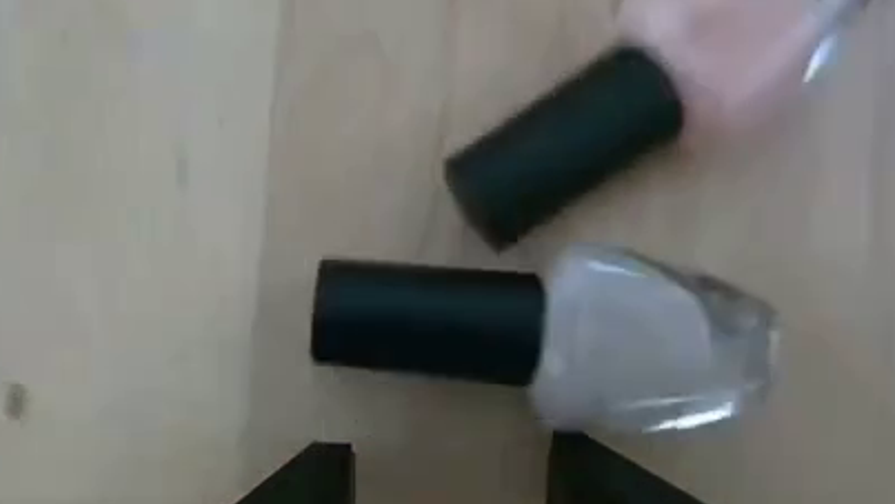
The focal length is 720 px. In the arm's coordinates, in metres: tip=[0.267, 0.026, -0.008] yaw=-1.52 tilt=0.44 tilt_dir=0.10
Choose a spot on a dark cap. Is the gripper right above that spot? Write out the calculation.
Dark cap: pixel (447, 323)
Where the gripper would land: (447, 454)
Gap right in the picture ~ -0.001 m
Gap up in the picture ~ 0.018 m
Picture right, in the arm's axes = (cos(yaw), sin(yaw)) = (cos(-1.52), sin(-1.52)) = (0.051, -0.999)
Picture up, in the arm's axes = (-sin(yaw), cos(yaw)) = (0.999, 0.051)
Move = gap right * picture right + gap up * picture up = -0.001 * (0.051, -0.999) + 0.018 * (0.999, 0.051) = (0.018, 0.002) m
New position = tip + move = (0.267, 0.026) + (0.018, 0.002) = (0.285, 0.028) m
Distance to move = sqrt(0.018**2 + 0.002**2) = 0.018 m
Lined up (within 0.02 m)? 0.018 < 0.02, so yes
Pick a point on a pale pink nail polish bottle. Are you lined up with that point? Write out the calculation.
Pale pink nail polish bottle: pixel (727, 25)
Where the gripper would land: (447, 454)
Gap right in the picture ~ 0.036 m
Gap up in the picture ~ 0.058 m
Picture right, in the arm's axes = (cos(yaw), sin(yaw)) = (cos(-1.52), sin(-1.52)) = (0.051, -0.999)
Picture up, in the arm's axes = (-sin(yaw), cos(yaw)) = (0.999, 0.051)
Move = gap right * picture right + gap up * picture up = 0.036 * (0.051, -0.999) + 0.058 * (0.999, 0.051) = (0.060, -0.033) m
New position = tip + move = (0.267, 0.026) + (0.060, -0.033) = (0.327, -0.007) m
Distance to move = sqrt(0.060**2 + (-0.033)**2) = 0.068 m
Lined up (within 0.02 m)? 0.068 >= 0.02, so no
